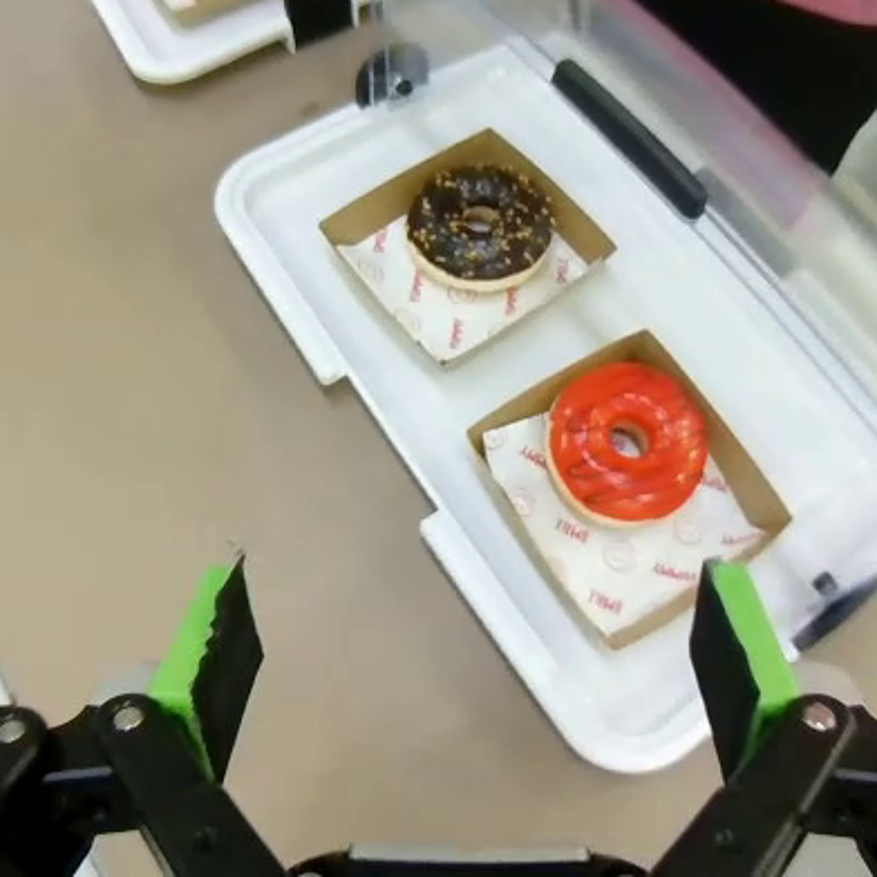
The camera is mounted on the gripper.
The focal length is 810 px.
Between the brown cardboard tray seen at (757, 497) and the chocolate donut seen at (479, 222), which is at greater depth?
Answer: The chocolate donut.
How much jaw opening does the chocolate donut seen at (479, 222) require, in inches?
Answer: Around 3.6 in.
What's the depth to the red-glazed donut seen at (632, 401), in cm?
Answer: Around 43.9 cm.
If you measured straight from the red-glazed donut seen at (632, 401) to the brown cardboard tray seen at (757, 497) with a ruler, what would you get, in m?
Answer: Around 0.093 m.
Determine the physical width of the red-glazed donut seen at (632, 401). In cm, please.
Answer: Around 8.8 cm.
